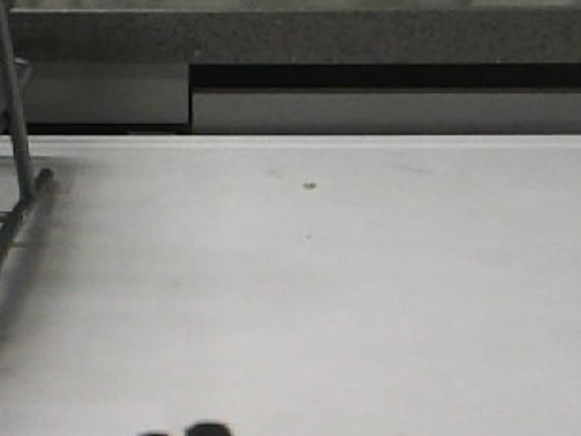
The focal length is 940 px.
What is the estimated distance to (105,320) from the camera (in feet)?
1.527

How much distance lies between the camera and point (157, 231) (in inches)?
21.91

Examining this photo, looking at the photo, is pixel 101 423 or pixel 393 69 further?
pixel 393 69

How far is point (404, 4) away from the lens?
0.666 meters

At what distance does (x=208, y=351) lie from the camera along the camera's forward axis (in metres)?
0.447

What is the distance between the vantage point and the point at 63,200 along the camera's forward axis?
58.7 centimetres

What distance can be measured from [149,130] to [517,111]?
264mm

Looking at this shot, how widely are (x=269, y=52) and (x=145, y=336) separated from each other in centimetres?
27.5

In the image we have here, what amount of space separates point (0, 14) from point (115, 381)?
0.672ft

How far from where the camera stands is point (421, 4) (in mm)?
666

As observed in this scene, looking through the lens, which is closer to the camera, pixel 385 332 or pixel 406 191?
pixel 385 332

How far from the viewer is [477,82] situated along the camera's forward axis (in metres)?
0.697

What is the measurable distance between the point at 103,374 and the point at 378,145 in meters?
0.323

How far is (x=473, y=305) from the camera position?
49.8 centimetres

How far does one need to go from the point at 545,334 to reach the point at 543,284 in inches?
1.91

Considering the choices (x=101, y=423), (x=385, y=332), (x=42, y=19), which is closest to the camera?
(x=101, y=423)

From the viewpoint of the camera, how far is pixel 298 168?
64.5 centimetres

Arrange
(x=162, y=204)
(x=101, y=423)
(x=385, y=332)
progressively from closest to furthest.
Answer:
(x=101, y=423), (x=385, y=332), (x=162, y=204)

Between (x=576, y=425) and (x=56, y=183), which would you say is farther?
(x=56, y=183)

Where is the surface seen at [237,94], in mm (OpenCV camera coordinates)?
(-39, -90, 686)

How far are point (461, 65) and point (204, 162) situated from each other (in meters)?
0.197

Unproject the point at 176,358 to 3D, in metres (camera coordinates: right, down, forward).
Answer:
(-0.054, 0.067, 0.440)

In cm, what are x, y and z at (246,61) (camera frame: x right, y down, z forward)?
(-3.1, -11.0, 66.3)
